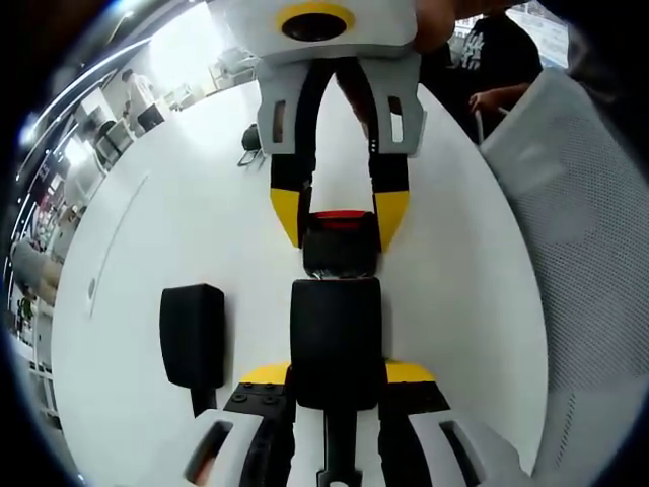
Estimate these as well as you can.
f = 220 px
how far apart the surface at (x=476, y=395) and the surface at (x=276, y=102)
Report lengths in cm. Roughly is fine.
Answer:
Around 23 centimeters
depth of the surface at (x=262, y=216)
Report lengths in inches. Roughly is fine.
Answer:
Around 7 inches
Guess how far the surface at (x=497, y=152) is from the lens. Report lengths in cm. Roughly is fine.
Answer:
Around 19 centimeters
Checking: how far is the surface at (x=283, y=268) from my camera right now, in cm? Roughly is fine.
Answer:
Around 16 centimeters
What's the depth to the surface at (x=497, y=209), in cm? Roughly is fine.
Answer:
Around 17 centimeters
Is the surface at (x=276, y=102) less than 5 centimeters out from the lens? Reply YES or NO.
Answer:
NO
